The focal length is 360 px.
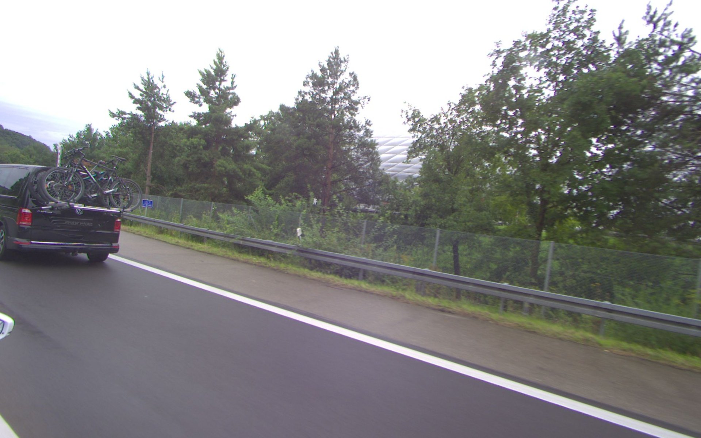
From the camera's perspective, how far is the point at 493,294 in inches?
329

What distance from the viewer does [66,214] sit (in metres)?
6.39

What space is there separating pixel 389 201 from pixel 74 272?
13.3 m

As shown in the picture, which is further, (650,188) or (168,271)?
(650,188)

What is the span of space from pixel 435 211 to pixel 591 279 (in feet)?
25.0

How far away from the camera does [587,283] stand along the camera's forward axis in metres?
14.4

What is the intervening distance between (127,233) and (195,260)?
3.67 m

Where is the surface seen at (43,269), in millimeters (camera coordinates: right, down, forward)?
(-5361, 674, 6266)

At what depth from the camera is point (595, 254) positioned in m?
13.0

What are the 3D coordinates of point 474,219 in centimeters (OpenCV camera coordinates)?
(550, -39, 1624)

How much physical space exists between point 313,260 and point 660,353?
9.12 metres

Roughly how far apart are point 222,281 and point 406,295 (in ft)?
14.8

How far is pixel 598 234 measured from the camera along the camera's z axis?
1126 centimetres

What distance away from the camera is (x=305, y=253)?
38.0ft

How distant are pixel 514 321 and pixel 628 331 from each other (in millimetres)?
2291

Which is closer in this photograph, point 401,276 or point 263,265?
point 401,276

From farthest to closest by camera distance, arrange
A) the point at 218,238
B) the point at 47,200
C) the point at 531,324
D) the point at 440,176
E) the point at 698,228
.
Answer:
the point at 440,176, the point at 218,238, the point at 698,228, the point at 531,324, the point at 47,200

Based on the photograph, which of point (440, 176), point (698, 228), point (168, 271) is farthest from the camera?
point (440, 176)

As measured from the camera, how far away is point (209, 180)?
74.9 ft

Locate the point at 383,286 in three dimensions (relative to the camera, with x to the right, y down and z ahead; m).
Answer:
(0.88, 1.54, 9.96)

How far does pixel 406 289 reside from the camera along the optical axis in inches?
405

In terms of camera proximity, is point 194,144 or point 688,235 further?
point 194,144

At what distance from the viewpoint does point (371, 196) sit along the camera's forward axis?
801 inches
